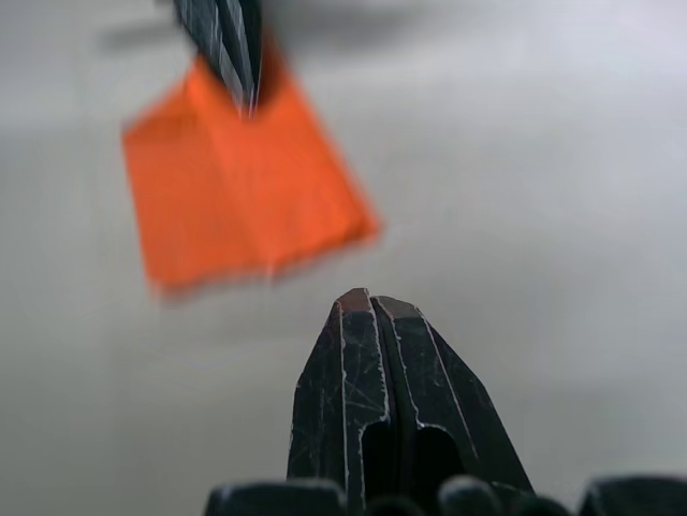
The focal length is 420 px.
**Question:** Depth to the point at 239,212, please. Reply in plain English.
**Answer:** Along the camera's viewing axis, the point at 239,212 is 133 mm out.

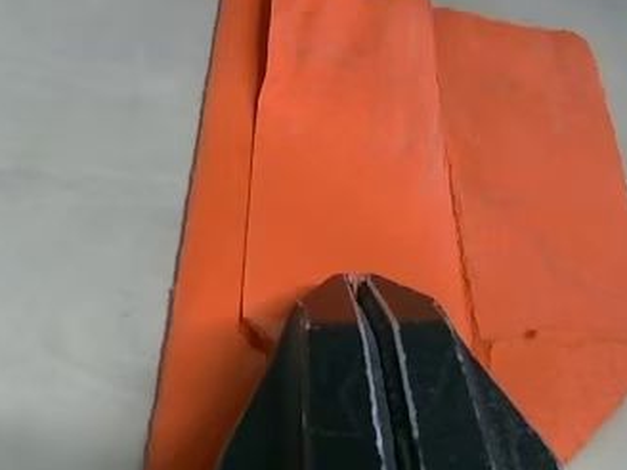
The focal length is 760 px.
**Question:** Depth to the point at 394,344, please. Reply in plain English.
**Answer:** Along the camera's viewing axis, the point at 394,344 is 75 mm out.

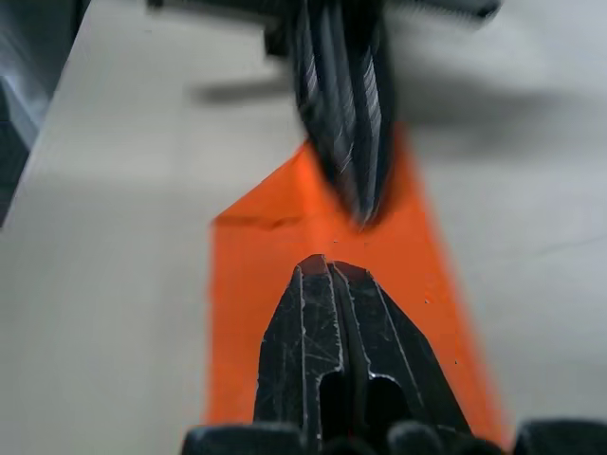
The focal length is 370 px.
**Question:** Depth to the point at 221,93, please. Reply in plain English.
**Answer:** Along the camera's viewing axis, the point at 221,93 is 141 mm out.

